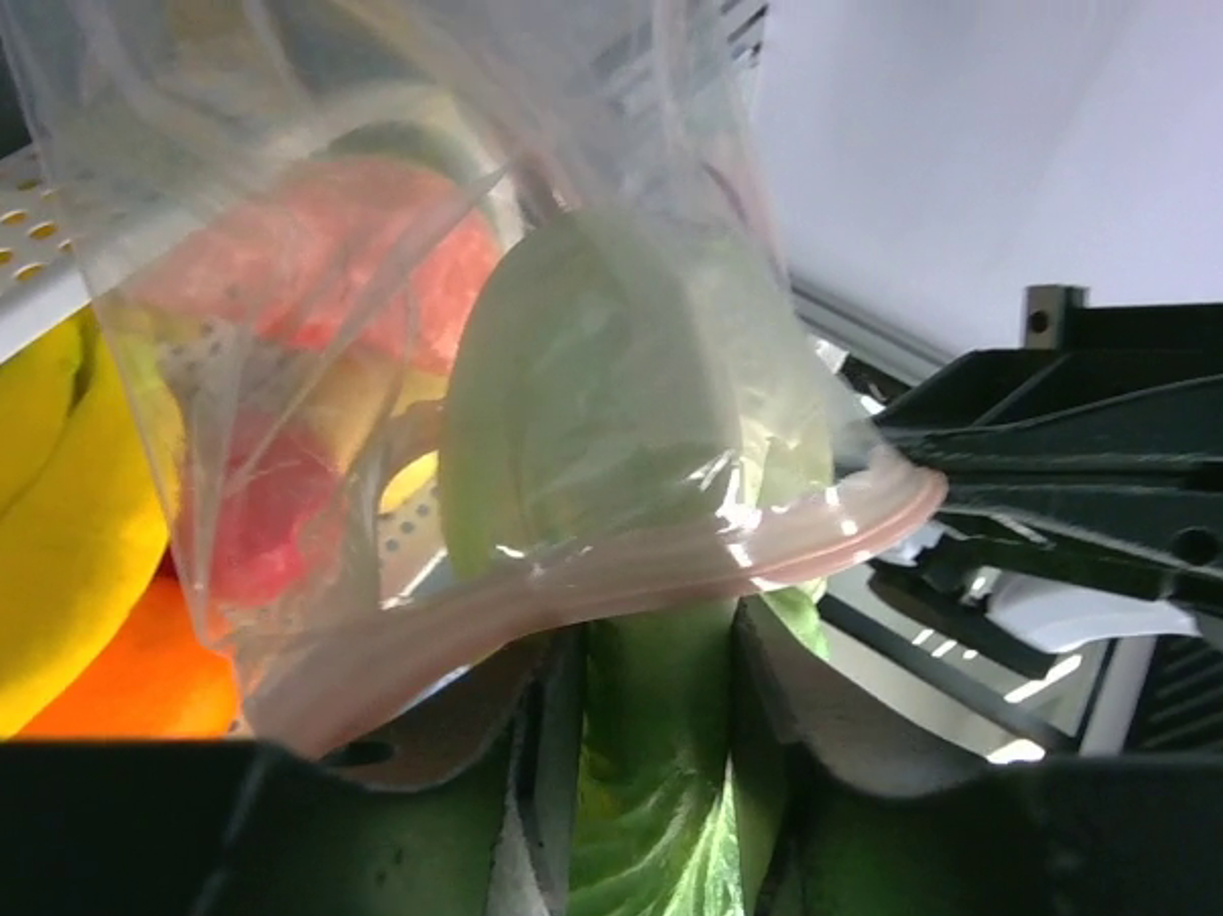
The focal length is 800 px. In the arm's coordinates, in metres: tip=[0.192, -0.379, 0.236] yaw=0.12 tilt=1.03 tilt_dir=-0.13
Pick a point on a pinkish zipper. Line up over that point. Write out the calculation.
Pinkish zipper: at (610, 590)
Where the gripper would land: (37, 229)
Offset right in the image ≈ -0.013 m (measured in the arm's xy plane; from this camera angle, the point appears right of the landing spot)
Offset up in the image ≈ 0.035 m (measured in the arm's xy plane; from this camera angle, the point appears below the landing spot)
Image right, in the arm's axes = (cos(yaw), sin(yaw)) = (cos(0.12), sin(0.12)) = (0.993, 0.120)
Image up, in the arm's axes = (-sin(yaw), cos(yaw)) = (-0.120, 0.993)
Move = offset right × image right + offset up × image up = -0.013 × (0.993, 0.120) + 0.035 × (-0.120, 0.993) = (-0.017, 0.033) m
Target = tip + move = (0.192, -0.379) + (-0.017, 0.033) = (0.175, -0.346) m
Length of the move = √((-0.017)² + 0.033²) = 0.037 m
Lined up already (within 0.02 m)? 0.037 ≥ 0.02, so no
